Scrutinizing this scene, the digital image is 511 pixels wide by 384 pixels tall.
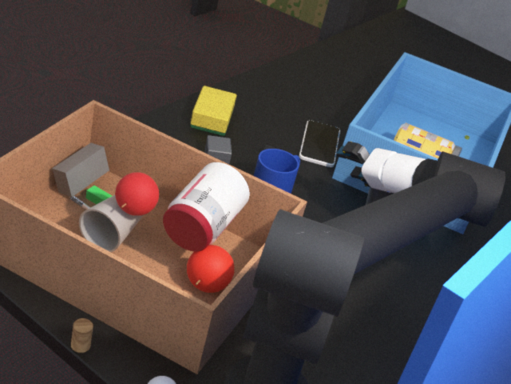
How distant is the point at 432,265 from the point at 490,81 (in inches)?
31.58

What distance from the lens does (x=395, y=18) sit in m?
2.265

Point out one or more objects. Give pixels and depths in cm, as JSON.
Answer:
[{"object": "block", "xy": [219, 148], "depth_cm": 151.6}, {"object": "sponge", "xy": [213, 110], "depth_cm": 161.2}]

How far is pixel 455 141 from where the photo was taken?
70.38 inches

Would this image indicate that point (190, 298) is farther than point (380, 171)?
No

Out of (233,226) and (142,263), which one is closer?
(142,263)

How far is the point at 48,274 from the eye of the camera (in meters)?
1.179

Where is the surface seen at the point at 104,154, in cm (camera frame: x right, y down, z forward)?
(-24.9, -6.1, 139.2)

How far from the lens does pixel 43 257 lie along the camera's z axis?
1166 millimetres

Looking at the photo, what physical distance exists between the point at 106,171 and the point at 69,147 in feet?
0.238

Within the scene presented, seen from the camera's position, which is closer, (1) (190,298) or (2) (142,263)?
(1) (190,298)

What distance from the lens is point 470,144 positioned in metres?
1.790

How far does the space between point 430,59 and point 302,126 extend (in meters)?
0.557

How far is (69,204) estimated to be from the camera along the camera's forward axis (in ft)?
4.442

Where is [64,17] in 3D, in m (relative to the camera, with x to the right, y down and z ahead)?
(-0.855, -0.780, 3.763)

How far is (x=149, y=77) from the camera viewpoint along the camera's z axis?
137.75 inches

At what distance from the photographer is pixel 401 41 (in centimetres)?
215.1

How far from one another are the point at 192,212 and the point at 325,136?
0.562m
